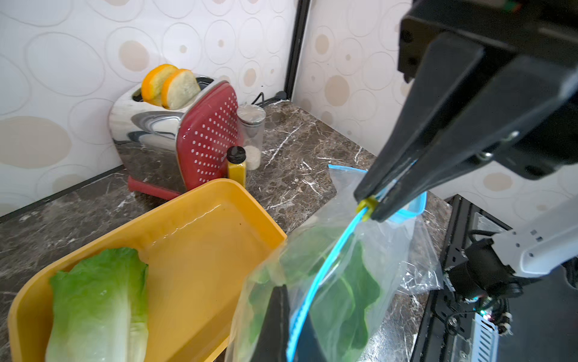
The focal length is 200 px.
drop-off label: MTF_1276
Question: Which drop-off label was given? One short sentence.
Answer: The drop-off label is MTF_1276.

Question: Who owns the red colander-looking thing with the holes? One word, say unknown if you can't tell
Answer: Unknown

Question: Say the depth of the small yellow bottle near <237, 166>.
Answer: 0.459 meters

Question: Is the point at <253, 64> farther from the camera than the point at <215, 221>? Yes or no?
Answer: yes

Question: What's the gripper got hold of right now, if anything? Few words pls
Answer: the clear plastic bag's edge

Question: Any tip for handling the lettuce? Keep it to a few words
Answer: grip gently, leaves bruise easily

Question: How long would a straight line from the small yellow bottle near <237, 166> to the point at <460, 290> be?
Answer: 0.540 meters

